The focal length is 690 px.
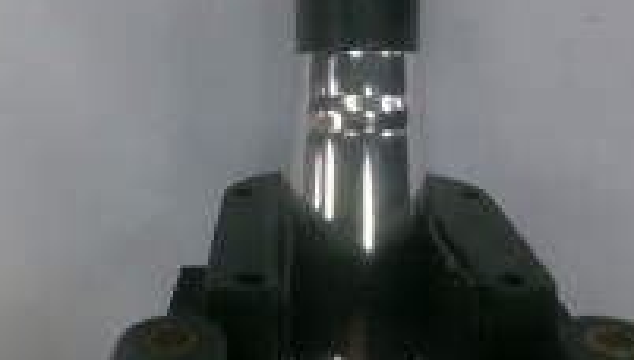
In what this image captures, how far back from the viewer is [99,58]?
0.350 feet

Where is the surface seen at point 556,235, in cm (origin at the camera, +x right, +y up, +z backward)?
(3.9, -0.9, -11.2)

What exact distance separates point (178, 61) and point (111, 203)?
2.6 centimetres

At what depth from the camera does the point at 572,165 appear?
0.110m

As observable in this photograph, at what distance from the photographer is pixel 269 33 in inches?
4.17

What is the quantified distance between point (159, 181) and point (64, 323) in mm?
30

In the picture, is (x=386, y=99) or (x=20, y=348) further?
(x=20, y=348)

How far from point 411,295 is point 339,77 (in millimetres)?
27

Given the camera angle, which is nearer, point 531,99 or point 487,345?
point 487,345

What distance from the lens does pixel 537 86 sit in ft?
0.353

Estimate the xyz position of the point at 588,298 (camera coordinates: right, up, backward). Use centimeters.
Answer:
(4.4, -1.9, -11.4)

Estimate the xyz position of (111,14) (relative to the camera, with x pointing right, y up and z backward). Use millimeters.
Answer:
(-32, 26, -105)

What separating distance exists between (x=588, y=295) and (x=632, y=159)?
0.023 metres

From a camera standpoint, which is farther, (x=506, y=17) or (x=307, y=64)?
(x=506, y=17)

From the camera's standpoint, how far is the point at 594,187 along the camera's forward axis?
0.111 m

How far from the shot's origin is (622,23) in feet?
0.348

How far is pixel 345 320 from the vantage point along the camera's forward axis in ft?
0.259

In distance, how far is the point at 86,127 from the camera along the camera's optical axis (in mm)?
109

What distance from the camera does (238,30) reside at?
106mm
